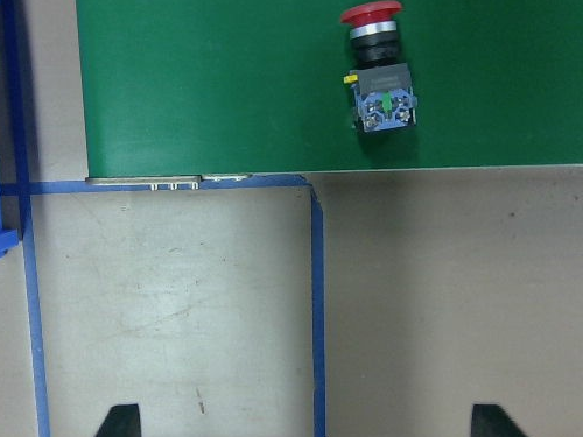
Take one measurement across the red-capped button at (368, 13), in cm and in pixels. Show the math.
Actual size ~ 3.9 cm
Edge pixels: (340, 20), (401, 7)
Apparent size = sqrt((401 - 340)**2 + (20 - 7)**2) = 62 px
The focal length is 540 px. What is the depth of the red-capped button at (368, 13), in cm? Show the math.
Depth = focal length * actual size / apparent size = 540 * 3.9 / 62 = 34.0 cm
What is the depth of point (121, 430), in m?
0.129
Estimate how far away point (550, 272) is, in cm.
45.3
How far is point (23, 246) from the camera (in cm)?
45.1
